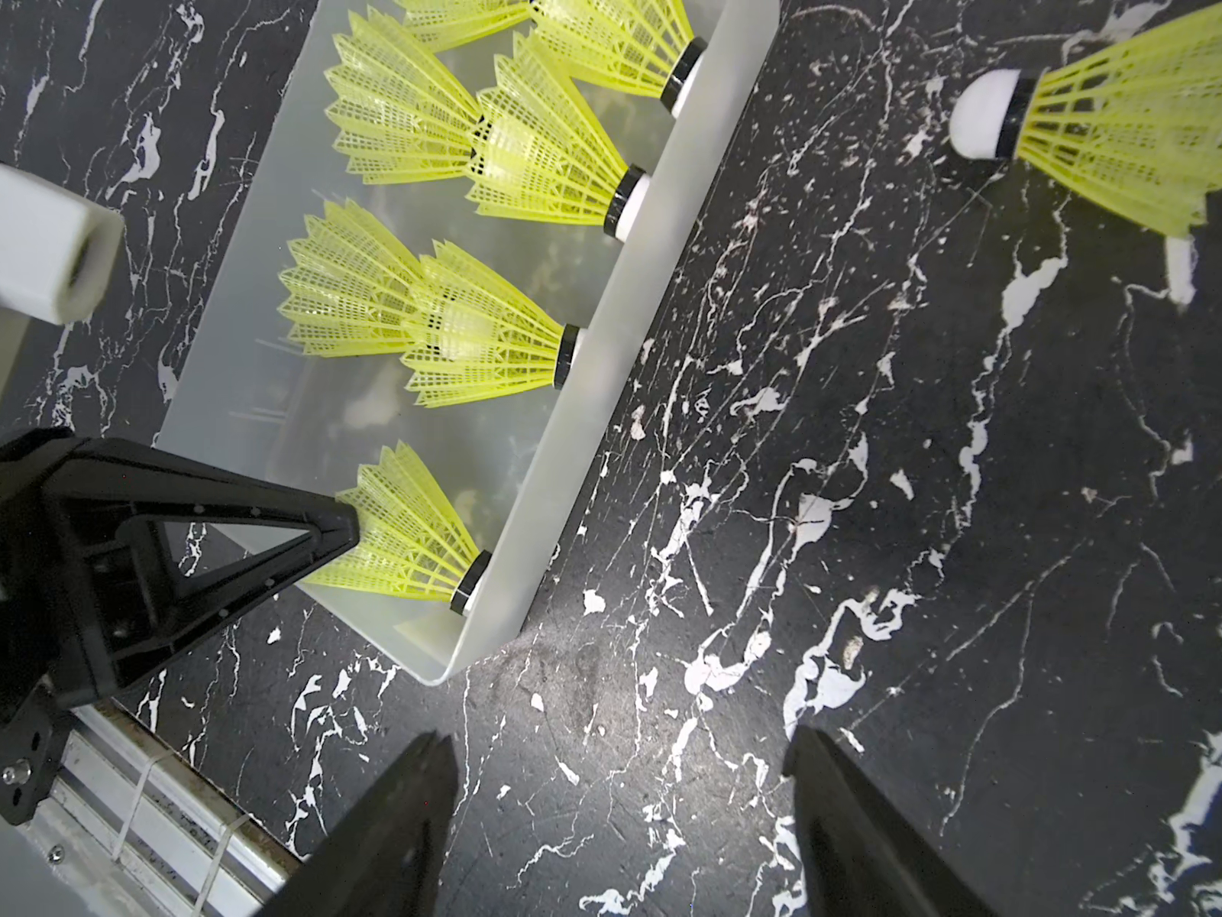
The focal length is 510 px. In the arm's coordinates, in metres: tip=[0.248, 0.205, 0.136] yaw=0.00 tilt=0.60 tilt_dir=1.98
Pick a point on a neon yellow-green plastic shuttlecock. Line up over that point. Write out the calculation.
Neon yellow-green plastic shuttlecock: pixel (350, 281)
Spot straight below the gripper: (704, 621)
Offset right in the picture ≈ -0.137 m
Offset up in the picture ≈ 0.129 m
Picture right, in the arm's axes = (cos(yaw), sin(yaw)) = (cos(0.00), sin(0.00)) = (1.000, 0.000)
Picture up, in the arm's axes = (-sin(yaw), cos(yaw)) = (0.000, 1.000)
Move = offset right · picture right + offset up · picture up = -0.137 · (1.000, 0.000) + 0.129 · (0.000, 1.000) = (-0.137, 0.129) m
Goal = tip + move = (0.248, 0.205) + (-0.137, 0.129) = (0.111, 0.334) m
Distance to move = √((-0.137)² + 0.129²) = 0.188 m
Lined up already (within 0.02 m)? 0.188 ≥ 0.02, so no
